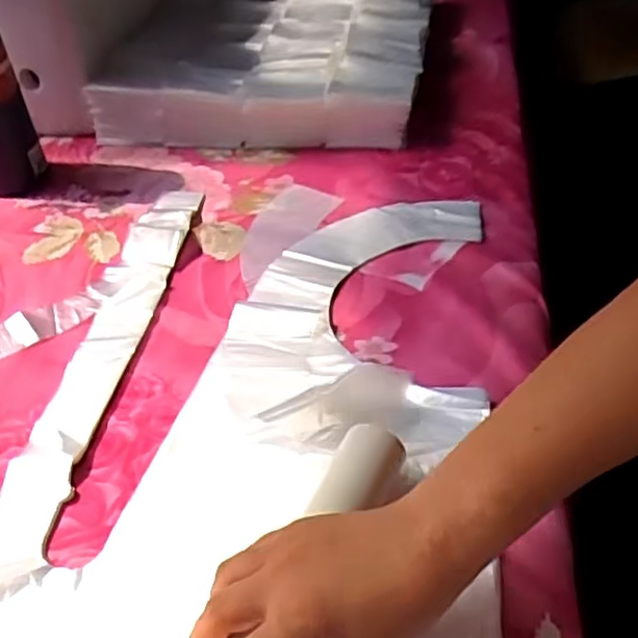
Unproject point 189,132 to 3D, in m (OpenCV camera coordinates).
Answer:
(-0.141, -0.201, 0.767)

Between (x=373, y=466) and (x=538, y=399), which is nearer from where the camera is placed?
(x=538, y=399)

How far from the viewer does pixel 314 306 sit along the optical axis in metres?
0.548

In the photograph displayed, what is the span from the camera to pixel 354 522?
0.330 m

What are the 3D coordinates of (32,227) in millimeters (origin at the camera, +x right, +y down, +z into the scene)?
(-274, -87, 661)

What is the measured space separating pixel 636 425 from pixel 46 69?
0.665 meters

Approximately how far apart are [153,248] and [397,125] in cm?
28.2

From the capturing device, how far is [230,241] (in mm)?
635

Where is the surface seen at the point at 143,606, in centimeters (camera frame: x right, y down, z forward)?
(-9.8, 16.0, 37.0)

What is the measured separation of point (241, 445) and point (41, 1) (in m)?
0.515

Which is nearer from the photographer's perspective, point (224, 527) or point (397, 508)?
point (397, 508)

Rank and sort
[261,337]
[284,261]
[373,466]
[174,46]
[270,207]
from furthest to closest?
[174,46]
[270,207]
[284,261]
[261,337]
[373,466]

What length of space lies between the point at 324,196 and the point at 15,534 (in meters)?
0.415

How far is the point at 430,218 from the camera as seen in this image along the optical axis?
2.084 feet

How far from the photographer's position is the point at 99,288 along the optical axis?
580 mm

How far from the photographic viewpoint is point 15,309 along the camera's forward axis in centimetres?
58.0

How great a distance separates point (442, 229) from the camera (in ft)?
2.044

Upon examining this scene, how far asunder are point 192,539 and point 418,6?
2.382ft

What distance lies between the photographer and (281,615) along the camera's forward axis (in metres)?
0.291

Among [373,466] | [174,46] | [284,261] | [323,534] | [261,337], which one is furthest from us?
[174,46]

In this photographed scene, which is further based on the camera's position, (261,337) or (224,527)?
(261,337)

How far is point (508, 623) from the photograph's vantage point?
360 mm

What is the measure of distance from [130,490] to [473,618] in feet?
0.722
